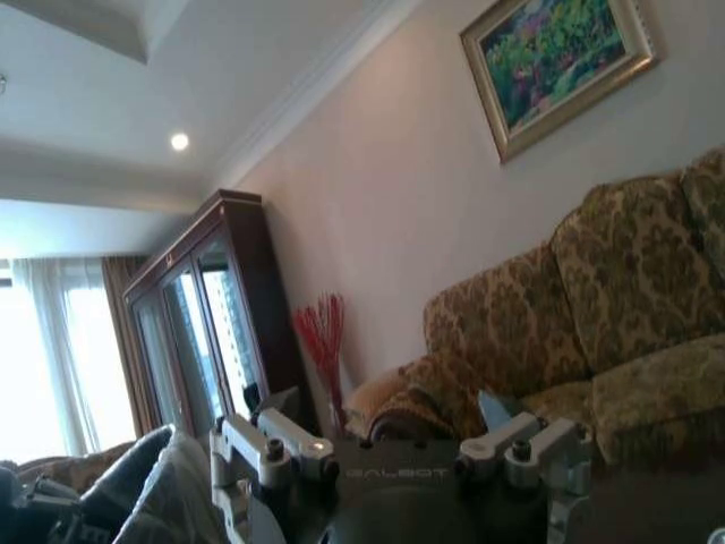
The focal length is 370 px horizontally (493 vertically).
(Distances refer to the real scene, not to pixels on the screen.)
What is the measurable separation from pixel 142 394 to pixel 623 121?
3967 millimetres

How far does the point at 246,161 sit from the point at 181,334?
1220 mm

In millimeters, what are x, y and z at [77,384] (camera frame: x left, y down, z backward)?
(2468, 684, -3112)

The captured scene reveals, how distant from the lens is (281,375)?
269.9 cm

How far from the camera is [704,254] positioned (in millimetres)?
1463

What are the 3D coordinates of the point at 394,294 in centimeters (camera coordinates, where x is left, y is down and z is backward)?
(-19.4, 8.1, -250.4)

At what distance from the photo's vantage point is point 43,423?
290.1cm

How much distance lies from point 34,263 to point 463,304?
3535 millimetres

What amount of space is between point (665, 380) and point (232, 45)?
2.52m

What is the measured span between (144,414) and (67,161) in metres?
1.75

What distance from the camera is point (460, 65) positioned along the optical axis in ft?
7.32

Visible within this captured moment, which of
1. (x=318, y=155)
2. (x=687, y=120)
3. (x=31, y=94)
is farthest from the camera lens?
(x=318, y=155)

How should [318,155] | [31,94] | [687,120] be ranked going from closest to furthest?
[687,120] → [31,94] → [318,155]

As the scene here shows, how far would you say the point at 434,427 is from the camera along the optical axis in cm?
148.4

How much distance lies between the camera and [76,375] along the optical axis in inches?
122.80

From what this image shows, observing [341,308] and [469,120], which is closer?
[469,120]

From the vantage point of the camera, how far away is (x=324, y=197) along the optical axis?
9.062 feet

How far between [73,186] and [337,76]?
1956mm

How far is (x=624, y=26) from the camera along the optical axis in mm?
1815

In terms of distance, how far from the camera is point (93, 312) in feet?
11.04

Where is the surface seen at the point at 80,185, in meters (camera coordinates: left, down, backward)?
(2.044, -0.499, -2.610)

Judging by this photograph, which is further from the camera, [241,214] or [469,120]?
[241,214]

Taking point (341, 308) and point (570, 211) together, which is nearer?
point (570, 211)
